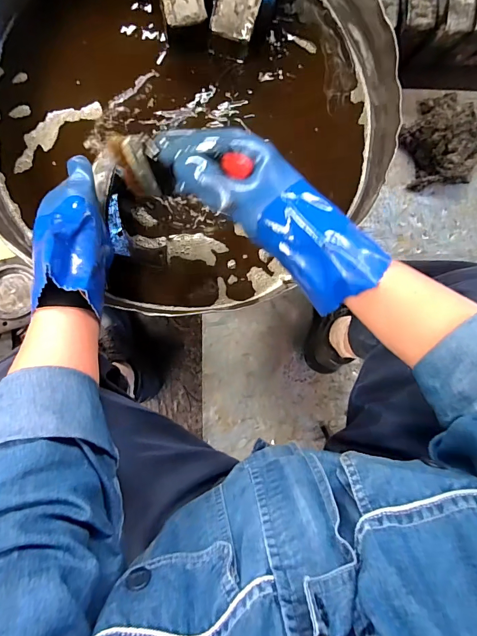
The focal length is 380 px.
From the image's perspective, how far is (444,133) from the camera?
0.753 metres

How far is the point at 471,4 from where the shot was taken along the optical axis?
0.658 metres

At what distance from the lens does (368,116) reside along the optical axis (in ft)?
1.758

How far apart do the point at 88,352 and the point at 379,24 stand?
0.545 m

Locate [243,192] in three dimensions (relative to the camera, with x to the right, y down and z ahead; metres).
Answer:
(0.004, -0.114, 0.323)

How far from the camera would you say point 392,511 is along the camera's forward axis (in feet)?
0.850

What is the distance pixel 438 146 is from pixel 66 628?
915 mm

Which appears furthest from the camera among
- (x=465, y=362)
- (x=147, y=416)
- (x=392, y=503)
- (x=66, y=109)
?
(x=66, y=109)

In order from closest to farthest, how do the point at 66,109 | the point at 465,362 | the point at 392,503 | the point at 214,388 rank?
the point at 392,503, the point at 465,362, the point at 66,109, the point at 214,388

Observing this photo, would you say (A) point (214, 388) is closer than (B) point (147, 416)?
No

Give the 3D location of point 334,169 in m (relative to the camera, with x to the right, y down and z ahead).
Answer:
(0.143, -0.227, 0.545)

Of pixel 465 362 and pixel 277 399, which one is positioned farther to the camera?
pixel 277 399

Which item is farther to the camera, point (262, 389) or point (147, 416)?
point (262, 389)

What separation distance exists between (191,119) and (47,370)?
393mm

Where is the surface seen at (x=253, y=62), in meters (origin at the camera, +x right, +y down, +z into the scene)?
(0.021, -0.380, 0.515)

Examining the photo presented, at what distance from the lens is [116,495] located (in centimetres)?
34.8

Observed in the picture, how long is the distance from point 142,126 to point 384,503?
1.702 feet

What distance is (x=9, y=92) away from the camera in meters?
0.480

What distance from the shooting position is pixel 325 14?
0.516 metres

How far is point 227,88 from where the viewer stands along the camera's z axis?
51.8 cm

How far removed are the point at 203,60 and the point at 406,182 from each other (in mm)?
532

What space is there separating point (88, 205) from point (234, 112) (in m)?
0.274

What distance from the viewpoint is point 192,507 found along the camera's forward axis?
345 millimetres
